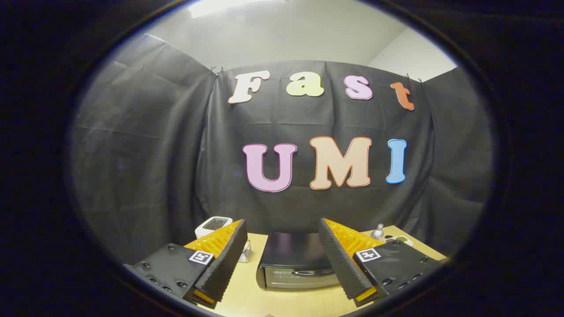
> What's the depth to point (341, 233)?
Approximately 103 mm.
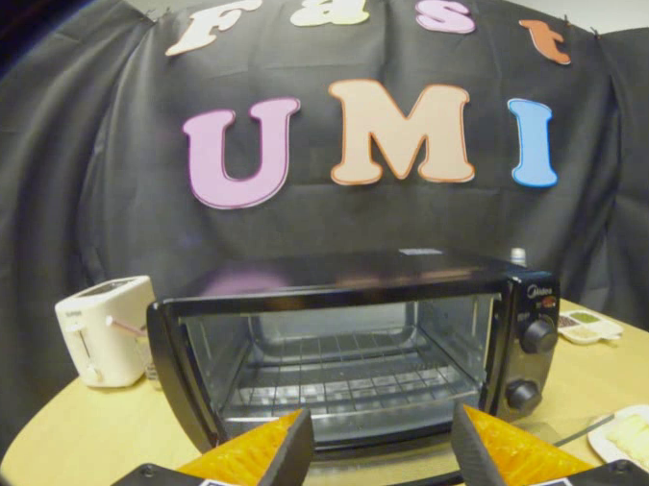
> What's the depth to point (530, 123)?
Approximately 680 mm.
